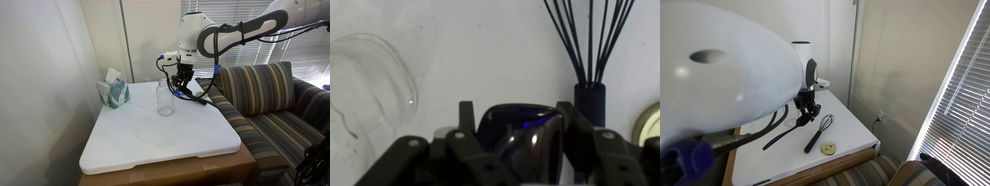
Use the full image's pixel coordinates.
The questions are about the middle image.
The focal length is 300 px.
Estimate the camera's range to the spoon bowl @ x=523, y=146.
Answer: 15.3 cm
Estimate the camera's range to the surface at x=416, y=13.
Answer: 23.2 cm
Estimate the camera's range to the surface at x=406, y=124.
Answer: 25.1 cm
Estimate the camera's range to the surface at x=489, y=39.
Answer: 24.1 cm
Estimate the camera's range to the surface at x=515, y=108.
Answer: 16.4 cm
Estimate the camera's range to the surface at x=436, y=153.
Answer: 11.8 cm
